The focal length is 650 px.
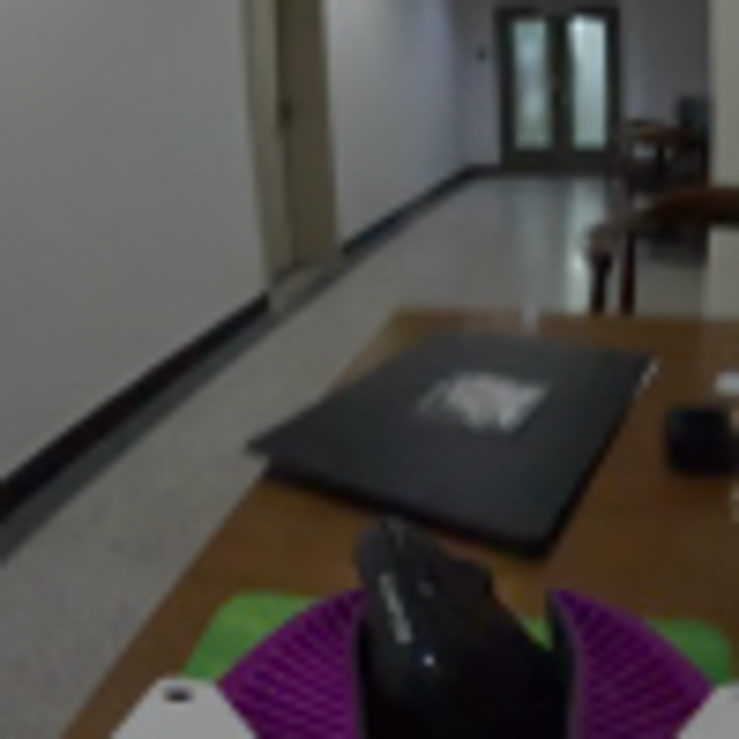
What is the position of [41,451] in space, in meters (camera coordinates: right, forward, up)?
(-1.033, 1.841, -0.257)

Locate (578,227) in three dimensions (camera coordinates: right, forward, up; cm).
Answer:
(145.8, 437.2, 100.5)

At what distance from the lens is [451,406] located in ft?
1.67

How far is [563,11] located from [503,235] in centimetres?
314.9

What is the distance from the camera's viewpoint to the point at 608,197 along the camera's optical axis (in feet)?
17.41

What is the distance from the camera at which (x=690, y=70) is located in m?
5.40

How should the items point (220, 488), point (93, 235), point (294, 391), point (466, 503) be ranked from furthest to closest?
point (294, 391)
point (93, 235)
point (220, 488)
point (466, 503)

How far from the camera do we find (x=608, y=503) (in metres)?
0.39

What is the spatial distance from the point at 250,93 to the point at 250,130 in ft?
0.56

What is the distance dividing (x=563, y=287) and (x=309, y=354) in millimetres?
1371

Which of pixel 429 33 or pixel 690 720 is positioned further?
pixel 429 33

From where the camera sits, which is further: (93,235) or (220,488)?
(93,235)

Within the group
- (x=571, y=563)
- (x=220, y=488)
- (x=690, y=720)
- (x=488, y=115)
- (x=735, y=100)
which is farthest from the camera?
(x=488, y=115)

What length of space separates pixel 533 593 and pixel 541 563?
0.03 meters

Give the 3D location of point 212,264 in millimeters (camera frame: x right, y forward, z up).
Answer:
(-666, 2673, 430)

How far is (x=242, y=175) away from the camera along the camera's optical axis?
2.79 meters

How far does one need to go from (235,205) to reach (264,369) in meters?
0.75

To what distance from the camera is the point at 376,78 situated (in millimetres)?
4142

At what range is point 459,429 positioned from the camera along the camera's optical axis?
0.47 meters

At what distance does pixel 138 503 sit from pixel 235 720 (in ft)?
6.05

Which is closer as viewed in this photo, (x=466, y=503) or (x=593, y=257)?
(x=466, y=503)

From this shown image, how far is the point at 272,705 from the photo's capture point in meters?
0.10

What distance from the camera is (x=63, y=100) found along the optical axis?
1.70 m
